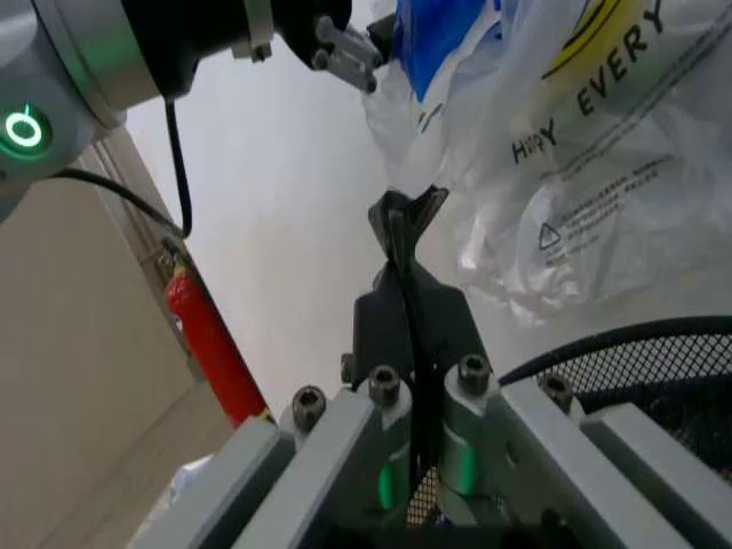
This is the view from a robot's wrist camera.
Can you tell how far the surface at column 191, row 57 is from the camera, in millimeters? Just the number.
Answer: 180
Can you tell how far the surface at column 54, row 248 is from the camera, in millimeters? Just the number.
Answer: 1606
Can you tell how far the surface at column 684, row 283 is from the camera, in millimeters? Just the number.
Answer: 392
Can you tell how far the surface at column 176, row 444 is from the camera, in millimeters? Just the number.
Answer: 1517
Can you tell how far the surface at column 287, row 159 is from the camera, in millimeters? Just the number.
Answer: 596
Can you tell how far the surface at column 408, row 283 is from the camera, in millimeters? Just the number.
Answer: 127
